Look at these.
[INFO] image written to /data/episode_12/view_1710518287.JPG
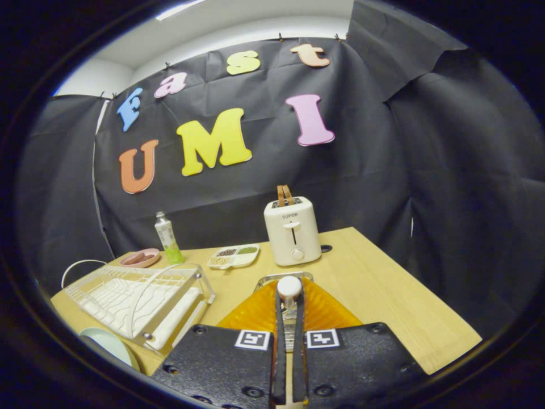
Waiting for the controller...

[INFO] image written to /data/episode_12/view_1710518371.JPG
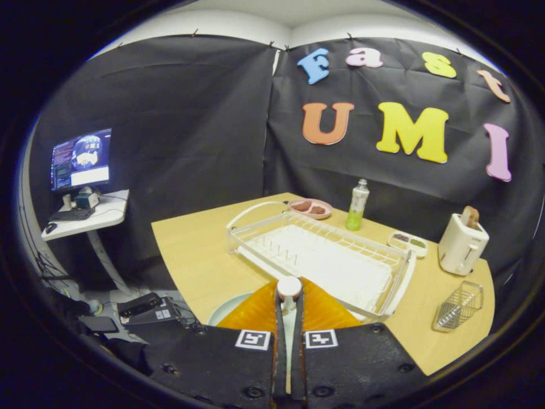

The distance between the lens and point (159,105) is 63.4 cm.
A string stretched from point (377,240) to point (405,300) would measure 33.5 cm.
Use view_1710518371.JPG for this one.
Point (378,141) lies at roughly 69.6 cm from the camera.
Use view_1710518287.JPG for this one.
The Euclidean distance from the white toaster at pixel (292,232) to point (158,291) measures 39.0 cm.
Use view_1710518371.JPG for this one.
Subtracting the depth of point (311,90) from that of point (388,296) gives -57.3 cm.
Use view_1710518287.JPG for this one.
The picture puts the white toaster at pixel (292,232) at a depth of 41.0 cm.
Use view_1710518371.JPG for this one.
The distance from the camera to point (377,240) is 57.4 cm.
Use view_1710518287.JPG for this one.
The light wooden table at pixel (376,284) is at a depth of 26.5 cm.
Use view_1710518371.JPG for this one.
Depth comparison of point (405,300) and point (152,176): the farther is point (152,176).
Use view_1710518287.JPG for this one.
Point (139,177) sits 74.7 cm from the camera.
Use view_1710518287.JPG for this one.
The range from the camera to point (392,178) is 67.4 cm.
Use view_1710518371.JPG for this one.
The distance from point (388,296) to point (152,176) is 104.4 cm.
